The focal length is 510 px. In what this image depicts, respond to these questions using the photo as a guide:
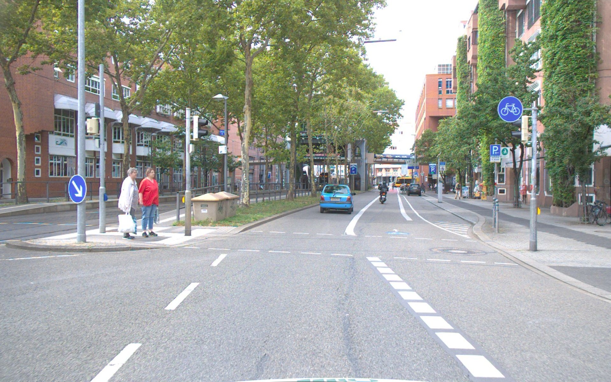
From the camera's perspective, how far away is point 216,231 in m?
14.8

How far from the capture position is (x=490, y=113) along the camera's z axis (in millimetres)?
30200

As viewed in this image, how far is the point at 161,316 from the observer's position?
5.83 metres

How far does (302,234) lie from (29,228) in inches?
342

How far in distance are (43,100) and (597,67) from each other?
43400 mm

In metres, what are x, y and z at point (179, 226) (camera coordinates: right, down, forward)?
(-4.13, 1.16, 16.20)

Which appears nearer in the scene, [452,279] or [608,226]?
[452,279]

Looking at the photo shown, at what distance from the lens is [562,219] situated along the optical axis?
22601 mm

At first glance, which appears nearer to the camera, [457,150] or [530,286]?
[530,286]

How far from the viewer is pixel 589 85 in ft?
78.3

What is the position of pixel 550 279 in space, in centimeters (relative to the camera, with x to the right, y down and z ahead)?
(410, 149, 879)

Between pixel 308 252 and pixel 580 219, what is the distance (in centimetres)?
1468

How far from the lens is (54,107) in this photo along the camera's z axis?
47.6 meters

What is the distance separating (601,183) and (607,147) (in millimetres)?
2027

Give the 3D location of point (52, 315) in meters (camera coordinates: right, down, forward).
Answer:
(-2.88, 1.36, 5.73)

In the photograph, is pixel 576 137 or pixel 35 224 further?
pixel 576 137

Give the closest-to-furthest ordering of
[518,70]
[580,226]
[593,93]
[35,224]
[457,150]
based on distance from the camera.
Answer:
[35,224] → [580,226] → [593,93] → [518,70] → [457,150]

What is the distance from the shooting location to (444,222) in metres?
21.1

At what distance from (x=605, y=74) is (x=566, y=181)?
5.07 meters

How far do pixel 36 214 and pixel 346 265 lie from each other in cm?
1751

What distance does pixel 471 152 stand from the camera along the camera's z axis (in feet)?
171

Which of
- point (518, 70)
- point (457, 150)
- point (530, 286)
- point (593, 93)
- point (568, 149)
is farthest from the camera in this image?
point (457, 150)

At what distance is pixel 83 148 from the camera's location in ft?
177
